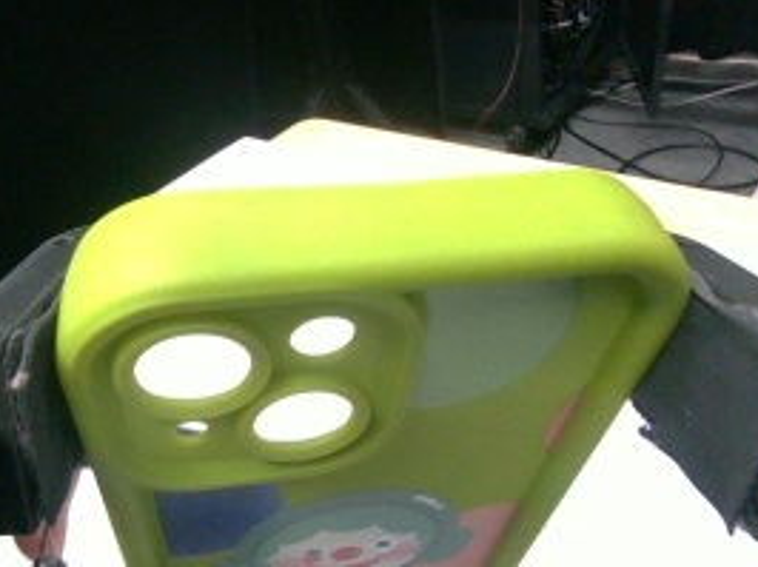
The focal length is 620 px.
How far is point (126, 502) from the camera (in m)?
0.08
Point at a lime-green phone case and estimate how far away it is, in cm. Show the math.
Pixel: (357, 351)
Opposite edges: (65, 392), (652, 361)
Size in pixels = sqrt((652 - 65)**2 + (392 - 361)**2) = 588 px
True size ~ 7.2 cm
Depth = focal length * true size / size in pixels = 620 * 7.2 / 588 = 7.6 cm
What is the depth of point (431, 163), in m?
0.58
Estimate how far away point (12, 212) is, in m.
1.12
